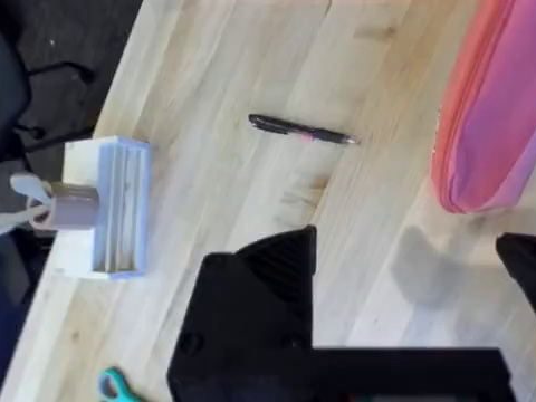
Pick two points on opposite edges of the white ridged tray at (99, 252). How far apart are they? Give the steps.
Real size: about 18.1 cm
Opposite edges: (95, 278), (102, 139)
Apparent size = sqrt((102 - 95)^2 + (278 - 139)^2) = 139 px
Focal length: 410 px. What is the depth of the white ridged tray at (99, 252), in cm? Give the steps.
Distance from the camera = focal length * real size / apparent size = 410 * 18.1 / 139 = 53.4 cm
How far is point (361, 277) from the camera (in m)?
0.407
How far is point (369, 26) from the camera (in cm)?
42.5
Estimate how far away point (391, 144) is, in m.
0.404
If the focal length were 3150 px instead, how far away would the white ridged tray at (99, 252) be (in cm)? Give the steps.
Distance from the camera = focal length * real size / apparent size = 3150 * 18.1 / 139 = 410.2 cm
